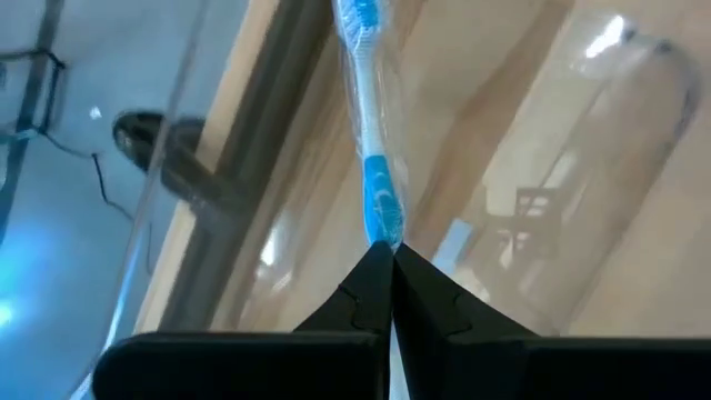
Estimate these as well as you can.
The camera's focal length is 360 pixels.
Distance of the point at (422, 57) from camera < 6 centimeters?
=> No.
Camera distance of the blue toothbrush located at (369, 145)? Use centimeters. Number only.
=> 11.9
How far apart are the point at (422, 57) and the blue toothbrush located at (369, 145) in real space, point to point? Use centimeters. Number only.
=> 6.1
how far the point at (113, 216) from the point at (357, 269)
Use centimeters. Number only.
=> 108.3
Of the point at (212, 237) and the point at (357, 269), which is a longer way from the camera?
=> point at (212, 237)
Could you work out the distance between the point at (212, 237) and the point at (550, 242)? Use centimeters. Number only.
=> 15.2
